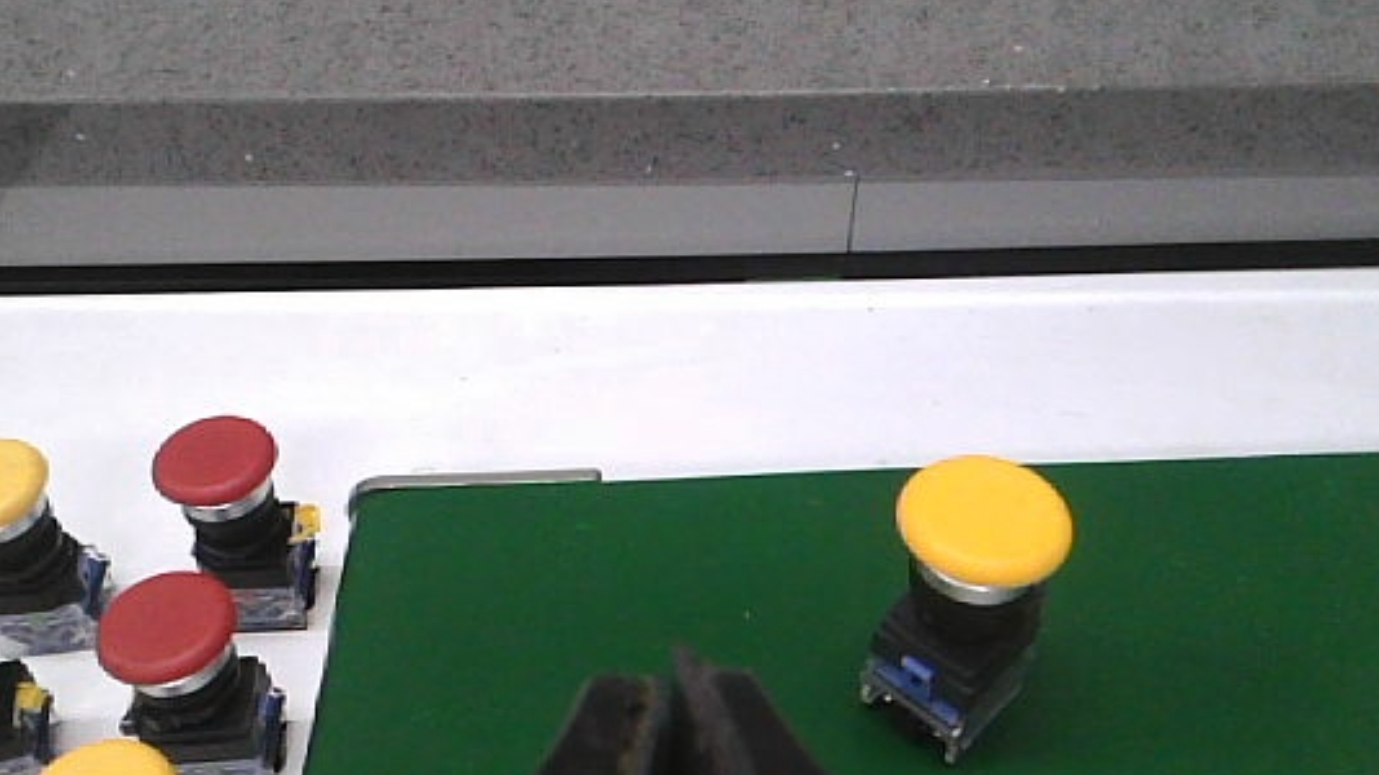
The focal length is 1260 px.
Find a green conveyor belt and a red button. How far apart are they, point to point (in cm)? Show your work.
Green conveyor belt: at (1240, 740), depth: about 32.5 cm
Red button: at (169, 626), depth: about 35.1 cm
Gap across the image: about 28.4 cm
Depth gap = 35.1 - 32.5 = 2.6 cm
Distance = sqrt(gap across the image^2 + depth gap^2) = sqrt(28.4^2 + 2.6^2) = 28.5 cm
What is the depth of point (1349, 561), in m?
0.37
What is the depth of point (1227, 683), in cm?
33.7
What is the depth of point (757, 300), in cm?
56.4
